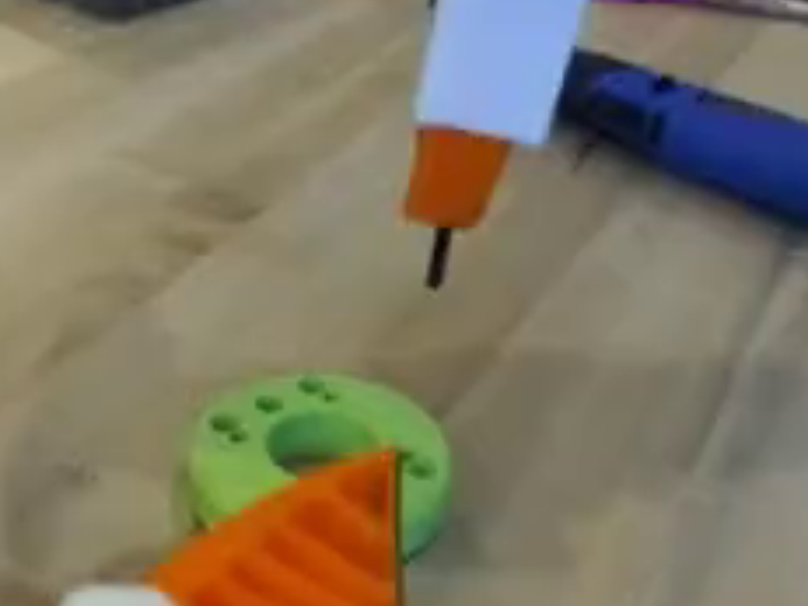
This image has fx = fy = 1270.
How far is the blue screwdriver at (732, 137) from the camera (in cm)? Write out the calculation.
Physical size ≈ 4.2 cm
Opposite edges: (717, 187), (744, 104)
Apparent size = sqrt((744 - 717)^2 + (187 - 104)^2) = 87 px
Distance = focal length * physical size / apparent size = 1270 * 4.2 / 87 = 61.3 cm
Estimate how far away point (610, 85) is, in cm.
66.6
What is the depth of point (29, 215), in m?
0.567
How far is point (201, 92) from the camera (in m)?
0.686
